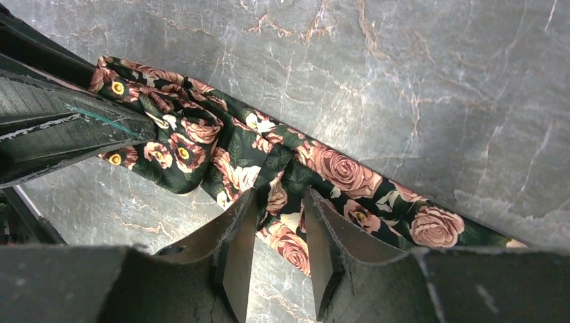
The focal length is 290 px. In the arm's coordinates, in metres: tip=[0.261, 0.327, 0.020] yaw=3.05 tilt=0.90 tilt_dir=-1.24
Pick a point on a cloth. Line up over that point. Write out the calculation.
Cloth: pixel (224, 148)
Where the gripper would land: (283, 194)
Offset right in the image ≈ -0.038 m
Offset up in the image ≈ 0.023 m
Image right, in the arm's axes = (cos(yaw), sin(yaw)) = (cos(3.05), sin(3.05)) = (-0.996, 0.091)
Image up, in the arm's axes = (-sin(yaw), cos(yaw)) = (-0.091, -0.996)
Move = offset right × image right + offset up × image up = -0.038 × (-0.996, 0.091) + 0.023 × (-0.091, -0.996) = (0.036, -0.026) m
Target = tip + move = (0.261, 0.327) + (0.036, -0.026) = (0.297, 0.301) m
Distance to move = √(0.036² + (-0.026)²) = 0.044 m
Already lined up (within 0.02 m)? 0.044 ≥ 0.02, so no
